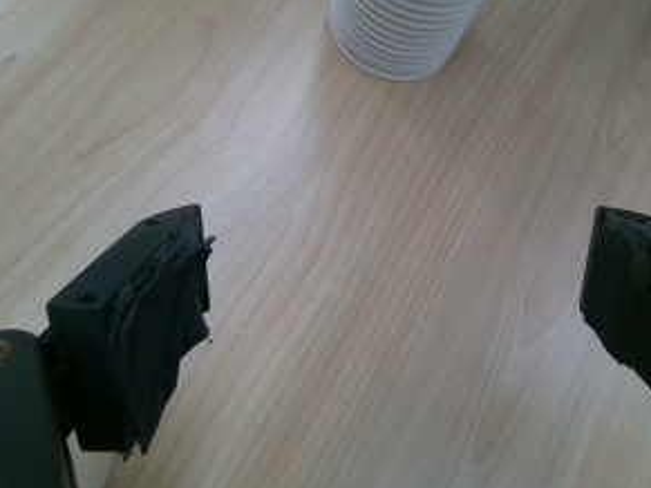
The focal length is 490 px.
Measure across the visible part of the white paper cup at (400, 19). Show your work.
Actual size ≈ 7.3 cm
Edge pixels: (329, 19), (470, 19)
Size in the image = 470 − 329 = 141 px
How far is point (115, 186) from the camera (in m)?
0.22
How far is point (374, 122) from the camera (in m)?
0.26
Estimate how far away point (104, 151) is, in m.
0.23
